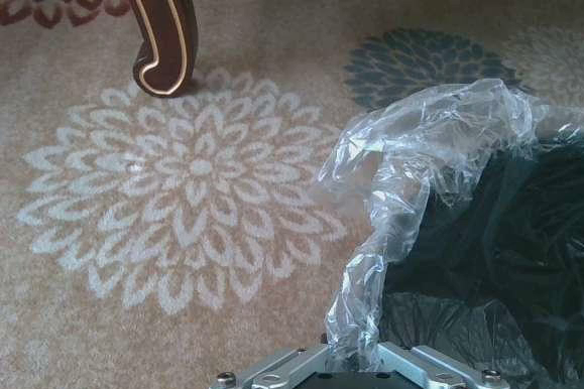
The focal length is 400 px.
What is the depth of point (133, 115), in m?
0.598
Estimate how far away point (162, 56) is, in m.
0.568
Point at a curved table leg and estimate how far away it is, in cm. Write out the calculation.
Position in the image: (162, 70)
Edges: (140, 48), (197, 46)
Size in the image = √((197 - 140)² + (48 - 46)²) = 57 px
Physical size ≈ 8.3 cm
Distance from the camera = focal length × physical size / size in the image = 400 × 8.3 / 57 = 58.2 cm
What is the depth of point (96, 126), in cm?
57.7
